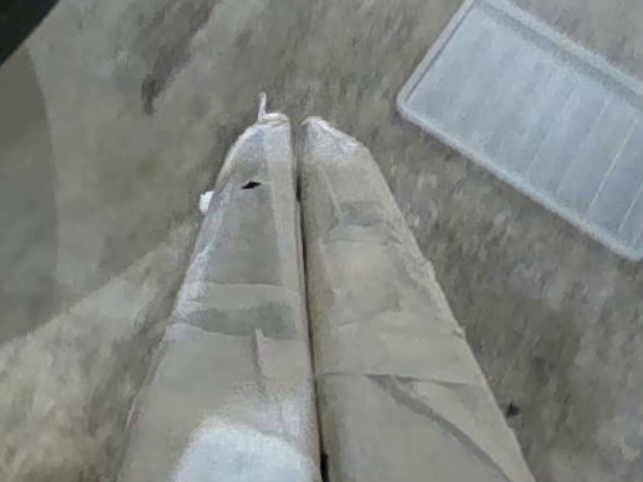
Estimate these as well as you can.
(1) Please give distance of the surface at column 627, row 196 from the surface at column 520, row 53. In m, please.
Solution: about 0.174m
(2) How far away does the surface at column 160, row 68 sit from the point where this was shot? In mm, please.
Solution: about 802mm
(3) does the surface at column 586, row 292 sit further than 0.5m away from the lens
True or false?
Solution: true
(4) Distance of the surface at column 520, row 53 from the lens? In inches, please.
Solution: about 35.3in
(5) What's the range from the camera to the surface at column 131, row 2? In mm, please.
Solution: about 822mm
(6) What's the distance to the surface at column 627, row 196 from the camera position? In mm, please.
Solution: about 860mm
